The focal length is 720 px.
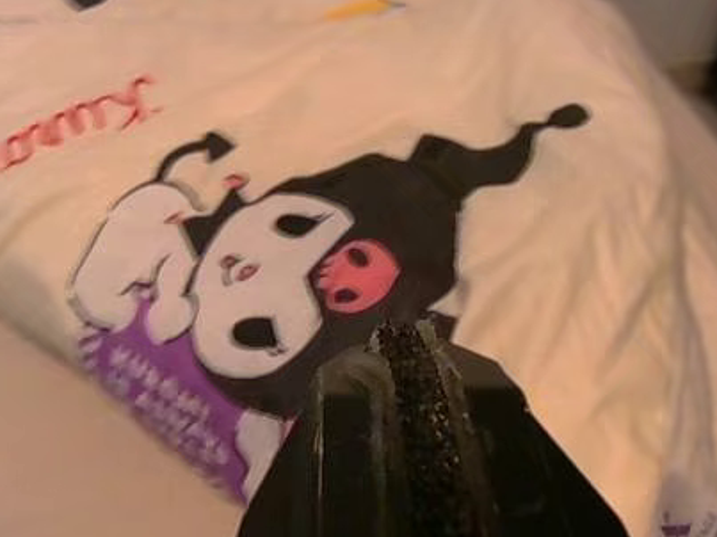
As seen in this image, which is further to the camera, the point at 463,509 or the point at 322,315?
the point at 322,315

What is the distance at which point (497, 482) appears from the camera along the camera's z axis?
0.222 ft

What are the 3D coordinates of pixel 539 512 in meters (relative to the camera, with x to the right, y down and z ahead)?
(0.017, 0.022, 0.067)

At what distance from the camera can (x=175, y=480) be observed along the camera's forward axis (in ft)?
1.288

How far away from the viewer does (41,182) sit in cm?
41.2

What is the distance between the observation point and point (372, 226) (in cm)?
34.5

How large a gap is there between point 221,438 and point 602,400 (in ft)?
0.536

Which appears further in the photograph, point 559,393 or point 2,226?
point 2,226

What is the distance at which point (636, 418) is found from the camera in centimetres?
25.3

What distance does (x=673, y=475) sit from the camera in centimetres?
24.8

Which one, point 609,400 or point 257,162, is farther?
point 257,162

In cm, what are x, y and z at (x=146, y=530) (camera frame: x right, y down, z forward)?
(-11.3, 14.1, 37.9)

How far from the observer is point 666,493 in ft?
0.802

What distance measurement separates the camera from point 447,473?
68 mm

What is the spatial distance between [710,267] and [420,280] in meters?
0.187

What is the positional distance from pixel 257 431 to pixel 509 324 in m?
0.117

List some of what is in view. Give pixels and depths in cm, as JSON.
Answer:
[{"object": "blanket", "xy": [283, 237], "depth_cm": 35.2}]

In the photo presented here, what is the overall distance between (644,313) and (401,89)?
0.649ft
